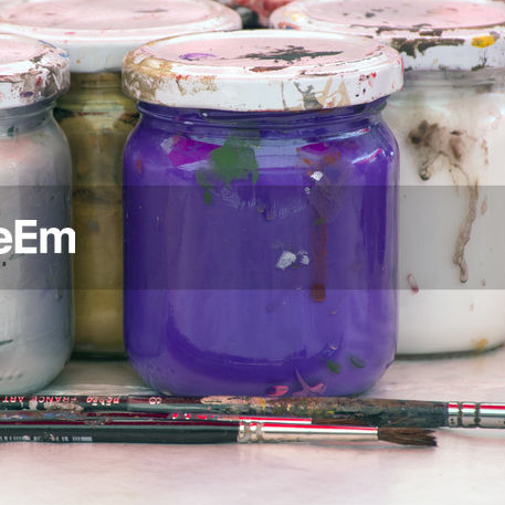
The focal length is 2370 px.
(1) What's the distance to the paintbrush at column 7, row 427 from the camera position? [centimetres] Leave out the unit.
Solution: 53.9
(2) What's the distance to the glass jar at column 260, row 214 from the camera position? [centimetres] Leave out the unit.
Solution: 53.6
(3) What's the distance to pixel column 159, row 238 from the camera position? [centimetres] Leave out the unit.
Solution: 54.7
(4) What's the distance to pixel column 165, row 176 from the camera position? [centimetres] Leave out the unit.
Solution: 54.3
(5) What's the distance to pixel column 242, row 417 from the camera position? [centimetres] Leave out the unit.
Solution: 53.9
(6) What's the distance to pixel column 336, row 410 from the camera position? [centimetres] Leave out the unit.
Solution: 53.8
